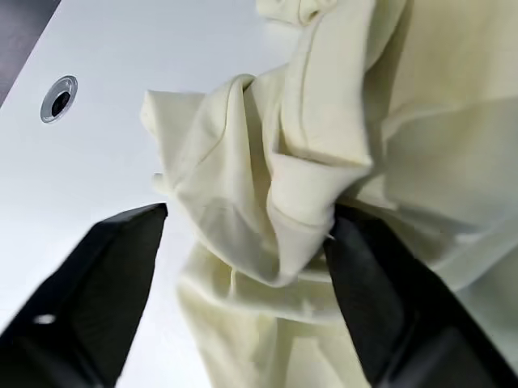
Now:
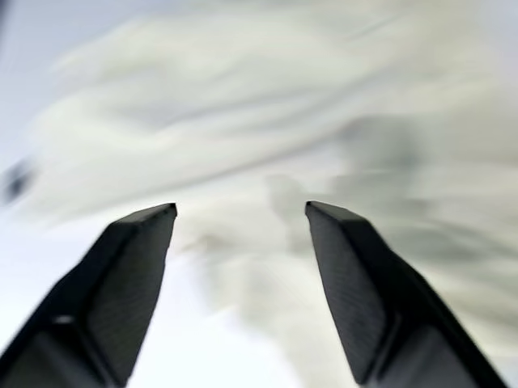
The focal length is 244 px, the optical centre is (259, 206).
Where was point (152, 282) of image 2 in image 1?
on the gripper
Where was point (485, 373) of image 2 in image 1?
on the gripper
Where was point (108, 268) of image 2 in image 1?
on the gripper
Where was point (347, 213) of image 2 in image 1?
on the gripper
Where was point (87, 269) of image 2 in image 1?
on the gripper
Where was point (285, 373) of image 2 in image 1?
out of view
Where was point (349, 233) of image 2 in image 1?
on the gripper
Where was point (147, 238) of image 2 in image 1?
on the gripper
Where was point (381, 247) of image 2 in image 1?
on the gripper
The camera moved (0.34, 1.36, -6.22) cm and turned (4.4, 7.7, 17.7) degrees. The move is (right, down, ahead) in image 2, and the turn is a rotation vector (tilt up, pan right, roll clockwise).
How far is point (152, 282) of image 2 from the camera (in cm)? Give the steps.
Match in image 1: it moves with the camera, so can't triangulate
Depth by eye ≈ 8.0 cm
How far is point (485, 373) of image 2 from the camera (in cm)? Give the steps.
Match in image 1: it moves with the camera, so can't triangulate
Depth by eye ≈ 4.4 cm
